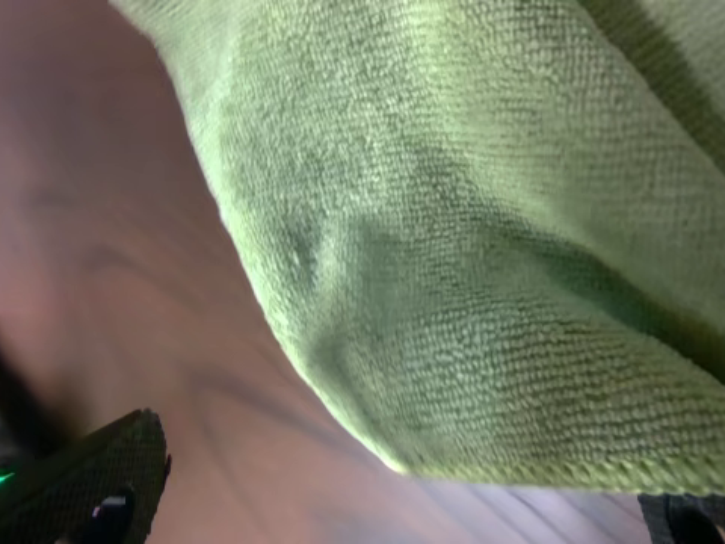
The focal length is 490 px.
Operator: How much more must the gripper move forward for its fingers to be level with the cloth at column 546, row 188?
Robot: Roughly 2.8 centimeters.
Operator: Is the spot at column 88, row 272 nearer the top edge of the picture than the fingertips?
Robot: Yes.
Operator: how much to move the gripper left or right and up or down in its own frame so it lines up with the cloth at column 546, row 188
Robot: 3.2 centimeters to the right / 4.4 centimeters up.
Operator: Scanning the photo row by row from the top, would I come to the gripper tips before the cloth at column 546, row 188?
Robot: No.
